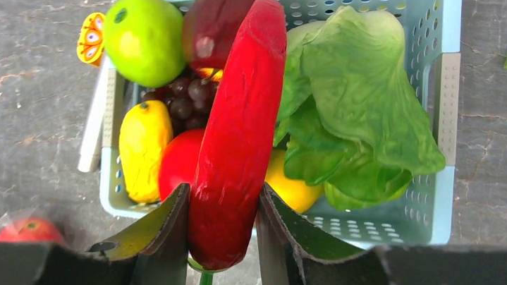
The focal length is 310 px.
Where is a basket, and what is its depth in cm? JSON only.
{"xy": [410, 221], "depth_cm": 25.5}
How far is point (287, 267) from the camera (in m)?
0.071
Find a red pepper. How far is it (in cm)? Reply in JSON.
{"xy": [235, 152], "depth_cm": 12.4}
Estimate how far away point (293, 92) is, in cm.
19.4
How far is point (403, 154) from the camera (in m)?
0.182
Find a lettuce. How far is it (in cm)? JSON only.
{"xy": [354, 118], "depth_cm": 17.9}
